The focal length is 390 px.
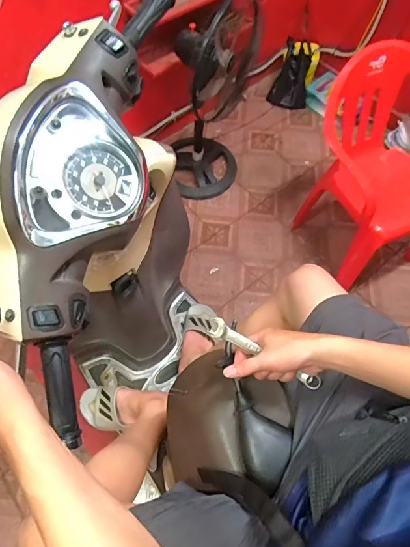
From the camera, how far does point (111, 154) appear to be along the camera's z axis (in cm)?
50.9

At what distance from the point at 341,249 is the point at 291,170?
551mm

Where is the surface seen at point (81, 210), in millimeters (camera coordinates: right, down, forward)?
(-152, -78, 475)

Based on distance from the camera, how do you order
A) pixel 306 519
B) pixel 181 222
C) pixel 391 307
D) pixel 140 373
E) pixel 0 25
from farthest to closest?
pixel 391 307 → pixel 0 25 → pixel 140 373 → pixel 181 222 → pixel 306 519

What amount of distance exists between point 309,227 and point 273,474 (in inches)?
58.37

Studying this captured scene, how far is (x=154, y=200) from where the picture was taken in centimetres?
75.5

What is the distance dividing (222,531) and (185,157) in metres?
1.71

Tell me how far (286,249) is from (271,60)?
1.25 m

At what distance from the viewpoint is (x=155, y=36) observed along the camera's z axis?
1481 mm

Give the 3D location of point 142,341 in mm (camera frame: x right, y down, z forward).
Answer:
(-166, 181, 1034)

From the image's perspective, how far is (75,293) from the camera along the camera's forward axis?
464 mm

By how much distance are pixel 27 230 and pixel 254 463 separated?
1.403 feet

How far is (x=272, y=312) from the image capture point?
0.74 m

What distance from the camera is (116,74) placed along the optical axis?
20.16 inches

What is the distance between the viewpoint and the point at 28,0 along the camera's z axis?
4.277 ft

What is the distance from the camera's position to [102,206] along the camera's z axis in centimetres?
49.5

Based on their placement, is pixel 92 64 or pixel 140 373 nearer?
pixel 92 64

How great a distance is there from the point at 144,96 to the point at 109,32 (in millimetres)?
1331

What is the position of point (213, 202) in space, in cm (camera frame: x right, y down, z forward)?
(4.0, -34.8, 189.9)

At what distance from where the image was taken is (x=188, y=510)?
0.50 metres

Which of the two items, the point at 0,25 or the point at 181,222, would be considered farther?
the point at 0,25

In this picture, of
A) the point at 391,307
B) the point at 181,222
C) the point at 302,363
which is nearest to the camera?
the point at 302,363

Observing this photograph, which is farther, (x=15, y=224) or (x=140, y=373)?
(x=140, y=373)
